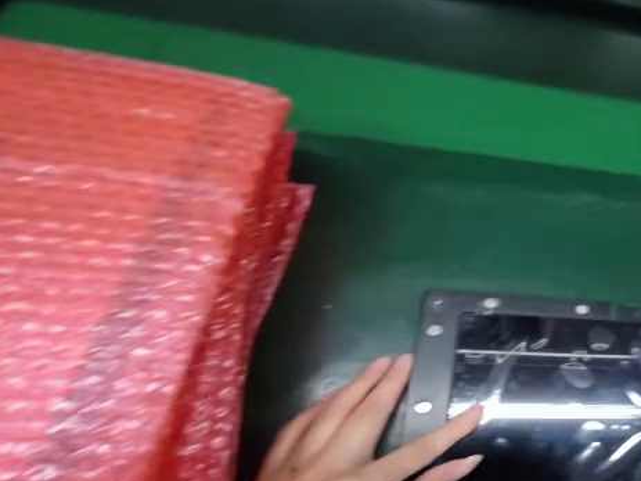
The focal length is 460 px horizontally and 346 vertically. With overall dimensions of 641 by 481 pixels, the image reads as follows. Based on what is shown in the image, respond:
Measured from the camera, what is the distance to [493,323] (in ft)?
0.871

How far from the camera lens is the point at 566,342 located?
9.61 inches

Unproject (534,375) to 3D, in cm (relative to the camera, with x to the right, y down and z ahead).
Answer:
(11.1, 9.9, 23.8)

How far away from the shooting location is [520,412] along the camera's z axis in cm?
22.7

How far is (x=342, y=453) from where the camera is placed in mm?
215

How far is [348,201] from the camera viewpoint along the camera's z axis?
372 mm

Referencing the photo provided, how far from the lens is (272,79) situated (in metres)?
0.475

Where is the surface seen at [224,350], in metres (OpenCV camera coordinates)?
(-0.041, 0.064, 0.235)

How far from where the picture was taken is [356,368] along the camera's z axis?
11.55 inches

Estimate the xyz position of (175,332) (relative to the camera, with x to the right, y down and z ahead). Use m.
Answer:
(-0.050, 0.046, 0.207)

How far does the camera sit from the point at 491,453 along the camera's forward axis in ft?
0.706

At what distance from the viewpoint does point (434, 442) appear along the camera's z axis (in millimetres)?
216
